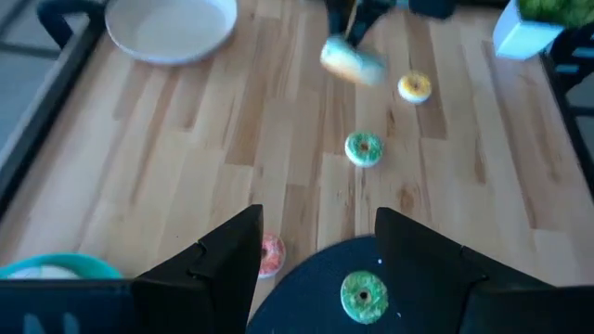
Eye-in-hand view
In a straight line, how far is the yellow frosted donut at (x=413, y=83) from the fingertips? 39.7 centimeters.
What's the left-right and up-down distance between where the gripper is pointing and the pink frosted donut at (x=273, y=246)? Left: 3.9 centimeters, down: 13.5 centimeters.
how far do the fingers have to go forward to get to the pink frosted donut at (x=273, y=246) 18.3 centimeters.
